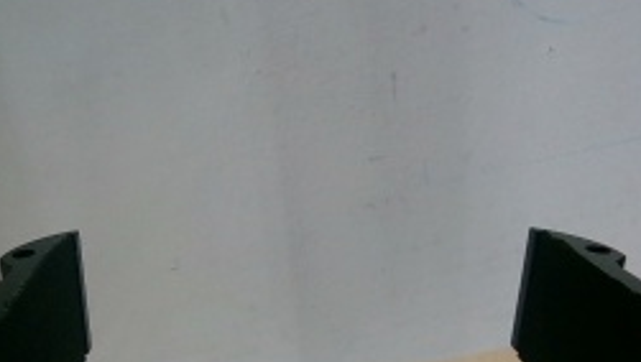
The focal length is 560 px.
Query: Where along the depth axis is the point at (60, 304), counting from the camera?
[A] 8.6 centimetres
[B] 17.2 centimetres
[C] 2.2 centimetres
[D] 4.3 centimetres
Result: A
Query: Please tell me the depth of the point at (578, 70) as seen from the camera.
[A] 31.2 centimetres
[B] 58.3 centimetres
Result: A
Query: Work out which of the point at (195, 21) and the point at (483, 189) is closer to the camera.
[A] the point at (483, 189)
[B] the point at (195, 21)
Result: B
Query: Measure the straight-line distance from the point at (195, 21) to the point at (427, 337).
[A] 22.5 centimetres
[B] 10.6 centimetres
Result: A
